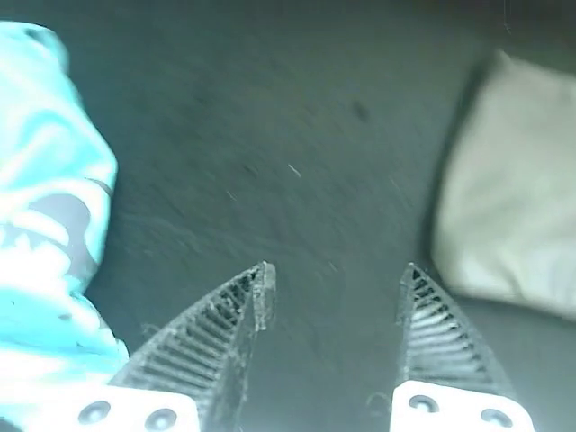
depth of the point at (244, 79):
286 mm
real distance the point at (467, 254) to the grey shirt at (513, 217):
46 mm
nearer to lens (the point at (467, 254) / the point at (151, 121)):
the point at (467, 254)
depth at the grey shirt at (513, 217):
266 mm
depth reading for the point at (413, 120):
280 mm
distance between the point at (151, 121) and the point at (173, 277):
111 mm
